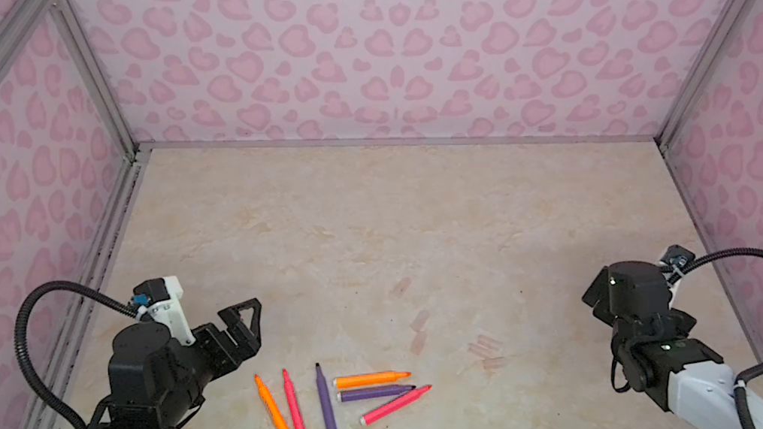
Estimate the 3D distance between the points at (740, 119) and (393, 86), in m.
0.650
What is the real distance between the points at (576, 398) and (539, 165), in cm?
49.5
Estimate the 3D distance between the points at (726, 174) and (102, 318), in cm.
118.5
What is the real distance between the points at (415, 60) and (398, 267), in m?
0.406
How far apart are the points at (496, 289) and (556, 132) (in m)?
0.440
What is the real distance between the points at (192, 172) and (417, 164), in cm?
47.8
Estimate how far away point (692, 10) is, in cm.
102.8
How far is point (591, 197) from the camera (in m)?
1.138
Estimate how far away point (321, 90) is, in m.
1.167
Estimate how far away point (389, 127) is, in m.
1.239
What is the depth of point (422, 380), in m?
0.897
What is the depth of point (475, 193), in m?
1.150
